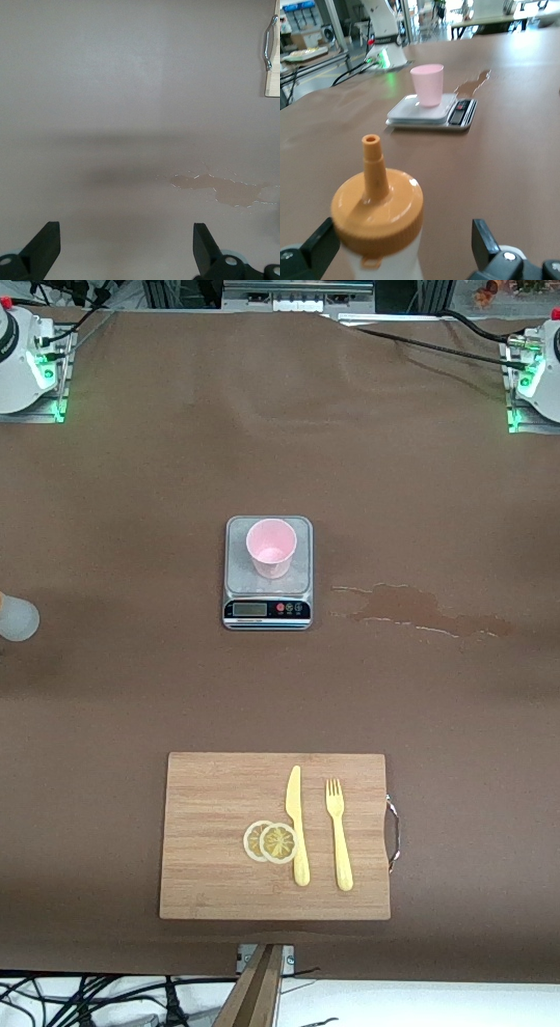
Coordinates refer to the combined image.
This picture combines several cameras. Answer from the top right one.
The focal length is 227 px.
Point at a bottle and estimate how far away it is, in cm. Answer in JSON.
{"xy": [380, 216], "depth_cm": 10.0}
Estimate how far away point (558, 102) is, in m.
0.545
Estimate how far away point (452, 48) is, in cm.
130.1
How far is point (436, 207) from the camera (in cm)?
32.5
